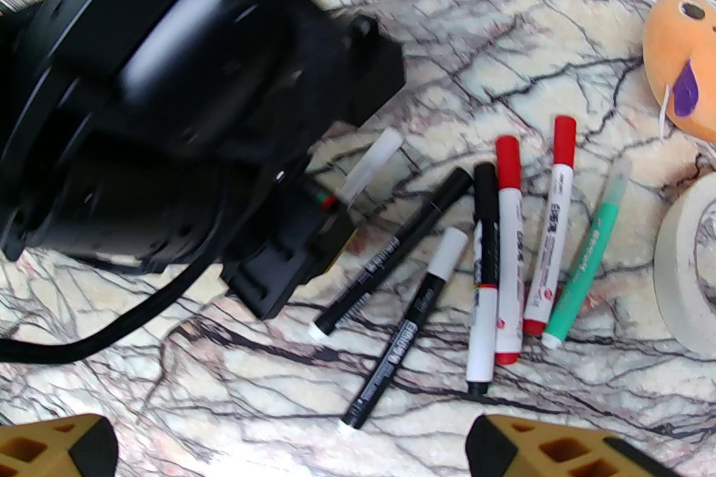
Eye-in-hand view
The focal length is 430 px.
Suppose a straight sweep across the picture passes the green pen at (x=587, y=252) and then the white cap at (x=381, y=150). Does it end on the left or right side?
left
Would a gripper entering from the left border of the photo reach the black cap at (x=486, y=188) sooner than one entering from the right border?
no
If someone said the camera shows the black cap at (x=486, y=188) on the gripper's right, would you disagree or agree?
agree
If a laser pointer held at the green pen at (x=587, y=252) put its dot on the white cap at (x=381, y=150), in which direction across the image was it shining, right or left?
left
If the picture were flipped upside down, would the white cap at (x=381, y=150) be below the green pen at (x=587, y=252)?
yes
